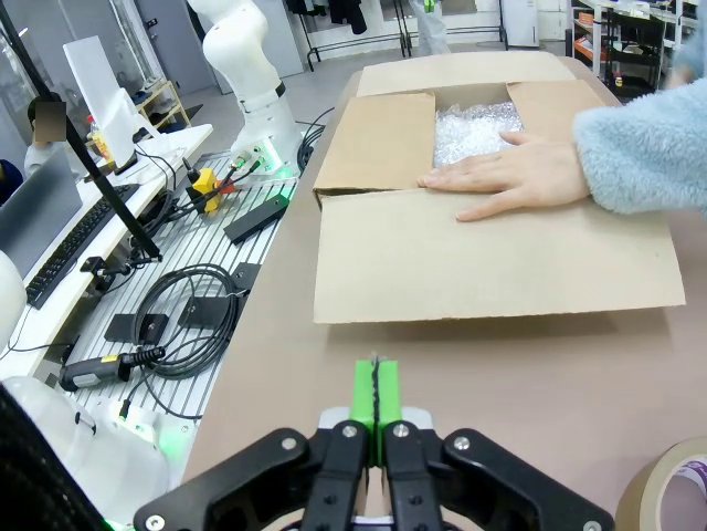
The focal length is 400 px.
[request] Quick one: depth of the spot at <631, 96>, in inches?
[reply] ~86.8 in
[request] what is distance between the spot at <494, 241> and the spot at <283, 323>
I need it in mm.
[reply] ~237 mm
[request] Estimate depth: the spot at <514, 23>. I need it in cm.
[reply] ~308.1 cm
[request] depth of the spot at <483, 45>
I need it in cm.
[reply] ~343.3 cm
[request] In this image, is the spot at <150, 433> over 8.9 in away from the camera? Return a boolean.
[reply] true
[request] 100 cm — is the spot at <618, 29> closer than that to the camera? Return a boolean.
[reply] false
